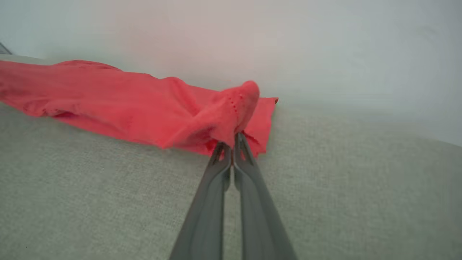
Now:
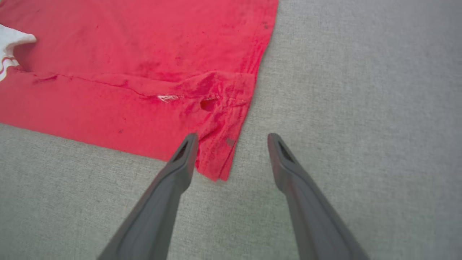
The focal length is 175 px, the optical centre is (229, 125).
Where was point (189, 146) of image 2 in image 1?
moved
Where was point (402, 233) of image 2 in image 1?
out of view
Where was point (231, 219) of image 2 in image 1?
out of view
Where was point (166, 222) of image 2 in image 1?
on the gripper
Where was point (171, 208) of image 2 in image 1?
on the gripper
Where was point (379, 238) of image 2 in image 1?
out of view
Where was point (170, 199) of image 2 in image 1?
on the gripper
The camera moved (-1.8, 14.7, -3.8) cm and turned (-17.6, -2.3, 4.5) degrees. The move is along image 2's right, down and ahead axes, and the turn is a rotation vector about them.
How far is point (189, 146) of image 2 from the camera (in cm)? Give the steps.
Match in image 1: it moved, so can't triangulate
Estimated depth: about 9.3 cm
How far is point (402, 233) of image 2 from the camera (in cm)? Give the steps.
Match in image 1: out of view, so can't triangulate
Estimated depth: about 13.2 cm
